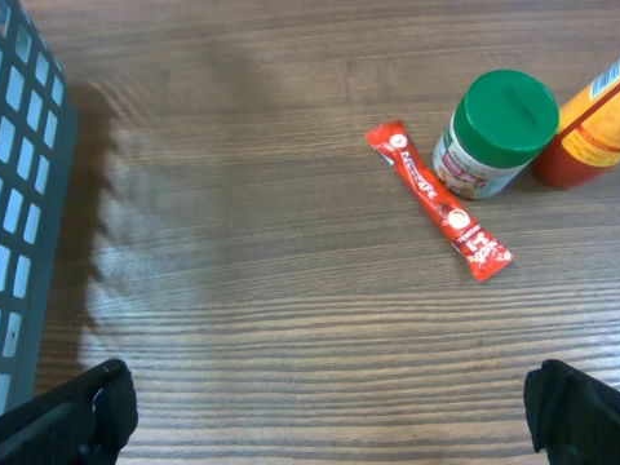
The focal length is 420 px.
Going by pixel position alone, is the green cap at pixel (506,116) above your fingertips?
Yes.
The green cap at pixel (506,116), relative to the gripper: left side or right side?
Looks like right.
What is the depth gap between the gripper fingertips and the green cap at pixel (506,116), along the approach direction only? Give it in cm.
21.6 cm forward.
